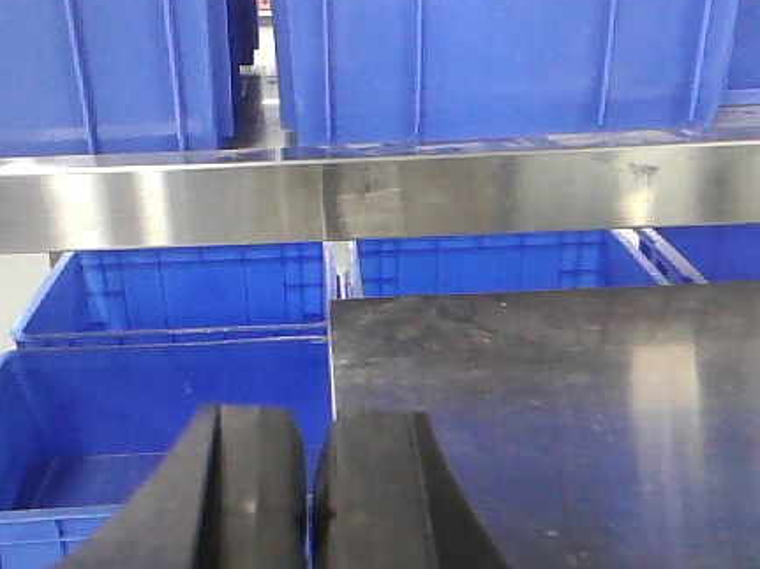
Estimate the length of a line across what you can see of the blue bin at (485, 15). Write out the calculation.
Actual size: about 32.6 cm
Opposite edges: (275, 23), (734, 7)
Size in pixels = sqrt((734 - 275)^2 + (23 - 7)^2) = 459 px
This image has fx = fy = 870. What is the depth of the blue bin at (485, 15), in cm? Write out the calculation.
Distance from the camera = focal length * actual size / size in pixels = 870 * 32.6 / 459 = 61.8 cm
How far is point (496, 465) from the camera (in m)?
0.438
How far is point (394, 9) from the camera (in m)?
0.624
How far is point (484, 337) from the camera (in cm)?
55.9
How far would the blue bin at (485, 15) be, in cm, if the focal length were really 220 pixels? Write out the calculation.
Distance from the camera = focal length * actual size / size in pixels = 220 * 32.6 / 459 = 15.6 cm
